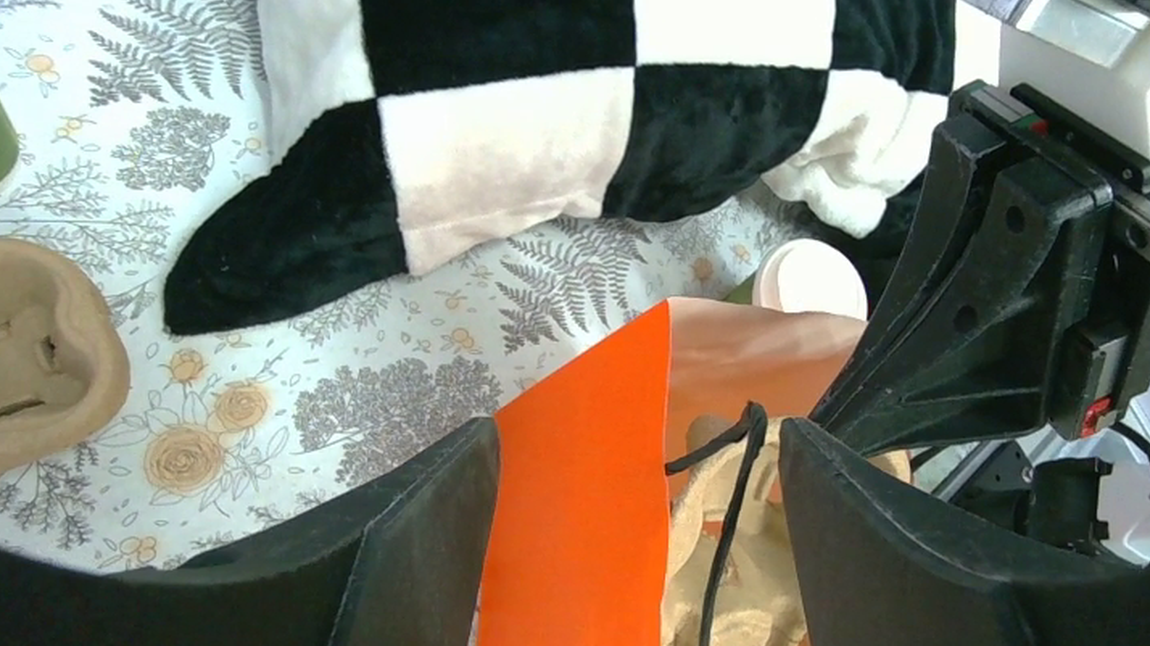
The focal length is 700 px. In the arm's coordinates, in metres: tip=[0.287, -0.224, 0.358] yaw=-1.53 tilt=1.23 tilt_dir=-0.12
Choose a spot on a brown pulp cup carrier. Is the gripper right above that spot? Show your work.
Brown pulp cup carrier: at (49, 376)
Going straight down, the gripper lands at: (425, 517)
Gap right in the image ≈ -0.203 m
Gap up in the image ≈ 0.062 m
Image right, in the arm's axes = (cos(yaw), sin(yaw)) = (cos(-1.53), sin(-1.53)) = (0.041, -0.999)
Image up, in the arm's axes = (-sin(yaw), cos(yaw)) = (0.999, 0.041)
Move = gap right × image right + gap up × image up = -0.203 × (0.041, -0.999) + 0.062 × (0.999, 0.041) = (0.054, 0.205) m
Target = tip + move = (0.287, -0.224) + (0.054, 0.205) = (0.341, -0.019) m
Length of the move = √(0.054² + 0.205²) = 0.212 m
Lined up (within 0.02 m)? 0.212 ≥ 0.02, so no
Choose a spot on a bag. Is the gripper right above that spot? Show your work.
Bag: at (580, 617)
Going straight down, the gripper lands at: (425, 517)
Gap right in the image ≈ 0.039 m
Gap up in the image ≈ -0.049 m
Image right, in the arm's axes = (cos(yaw), sin(yaw)) = (cos(-1.53), sin(-1.53)) = (0.041, -0.999)
Image up, in the arm's axes = (-sin(yaw), cos(yaw)) = (0.999, 0.041)
Move = gap right × image right + gap up × image up = 0.039 × (0.041, -0.999) + (-0.049) × (0.999, 0.041) = (-0.047, -0.041) m
Target = tip + move = (0.287, -0.224) + (-0.047, -0.041) = (0.240, -0.265) m
Length of the move = √((-0.047)² + (-0.041)²) = 0.062 m
Lined up (within 0.02 m)? 0.062 ≥ 0.02, so no
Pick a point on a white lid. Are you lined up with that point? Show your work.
White lid: at (807, 281)
Going straight down, the gripper lands at: (425, 517)
Gap right in the image ≈ 0.221 m
Gap up in the image ≈ 0.158 m
Image right, in the arm's axes = (cos(yaw), sin(yaw)) = (cos(-1.53), sin(-1.53)) = (0.041, -0.999)
Image up, in the arm's axes = (-sin(yaw), cos(yaw)) = (0.999, 0.041)
Move = gap right × image right + gap up × image up = 0.221 × (0.041, -0.999) + 0.158 × (0.999, 0.041) = (0.167, -0.214) m
Target = tip + move = (0.287, -0.224) + (0.167, -0.214) = (0.454, -0.438) m
Length of the move = √(0.167² + (-0.214)²) = 0.271 m
Lined up (within 0.02 m)? 0.271 ≥ 0.02, so no
